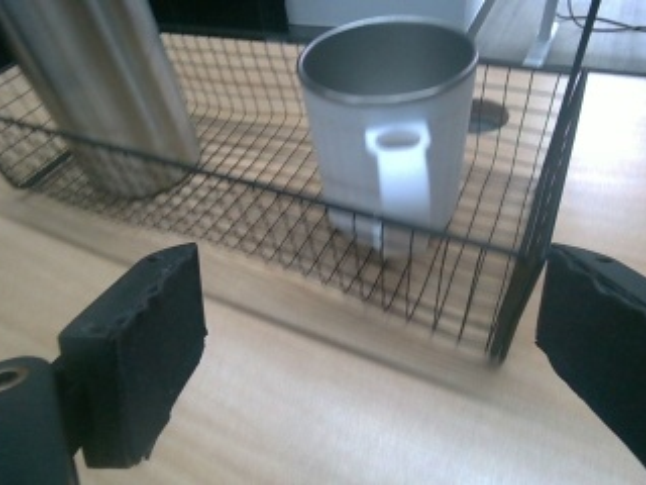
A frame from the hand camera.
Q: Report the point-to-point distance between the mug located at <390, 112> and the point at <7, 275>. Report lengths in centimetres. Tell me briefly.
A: Around 27.2 cm, point to point.
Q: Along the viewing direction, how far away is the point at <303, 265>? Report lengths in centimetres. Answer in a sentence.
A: That's 26.3 cm.
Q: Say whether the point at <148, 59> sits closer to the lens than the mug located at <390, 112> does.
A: no
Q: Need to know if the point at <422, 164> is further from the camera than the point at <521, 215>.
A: no
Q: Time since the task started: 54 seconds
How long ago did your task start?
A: My task started 54 seconds ago.
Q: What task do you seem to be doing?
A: I seem to be reaching toward a basket, perhaps to pick up the mug or put it down.
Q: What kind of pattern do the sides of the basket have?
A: Grid
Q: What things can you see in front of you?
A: I can see a mug and a tall metal container in a black wire basket on a wooden table.
